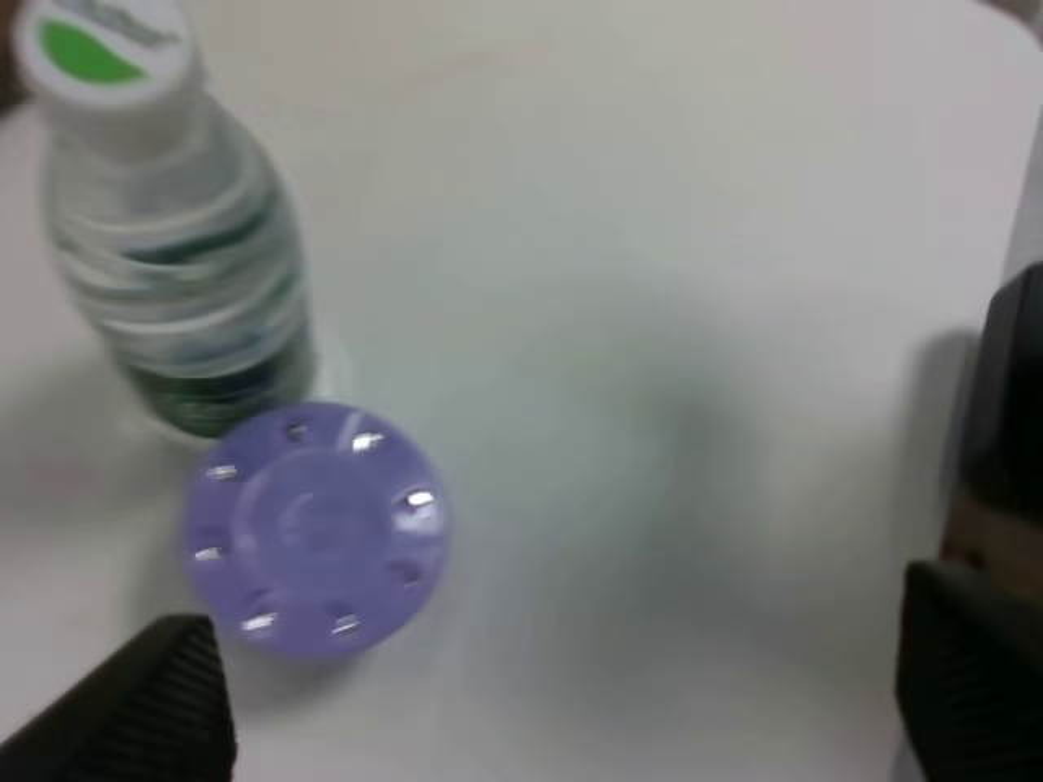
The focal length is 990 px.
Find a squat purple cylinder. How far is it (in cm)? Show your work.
Pixel: (312, 528)
Edge pixels: (196, 590), (432, 472)
Span in the image = √((432 - 196)² + (590 - 472)²) = 264 px
Real span ≈ 7.1 cm
Depth = focal length × real span / span in the image = 990 × 7.1 / 264 = 26.6 cm
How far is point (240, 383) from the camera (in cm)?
27.8
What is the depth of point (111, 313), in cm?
23.7
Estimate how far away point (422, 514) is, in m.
0.282
